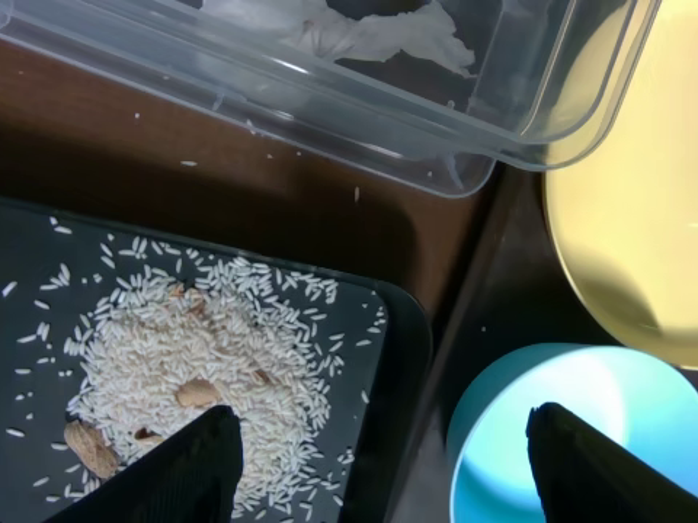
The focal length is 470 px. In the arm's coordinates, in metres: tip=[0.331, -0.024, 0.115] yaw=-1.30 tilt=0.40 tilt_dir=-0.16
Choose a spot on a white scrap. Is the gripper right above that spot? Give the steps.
White scrap: pixel (378, 28)
Spot straight below the gripper: (332, 312)
Error right in the image ≈ 0.016 m
Error up in the image ≈ 0.116 m
Image right, in the arm's axes = (cos(yaw), sin(yaw)) = (cos(-1.30), sin(-1.30)) = (0.267, -0.964)
Image up, in the arm's axes = (-sin(yaw), cos(yaw)) = (0.964, 0.267)
Move = error right × image right + error up × image up = 0.016 × (0.267, -0.964) + 0.116 × (0.964, 0.267) = (0.116, 0.016) m
New position = tip + move = (0.331, -0.024) + (0.116, 0.016) = (0.447, -0.008) m
Distance to move = √(0.116² + 0.016²) = 0.117 m
Lined up (within 0.02 m)? 0.117 ≥ 0.02, so no
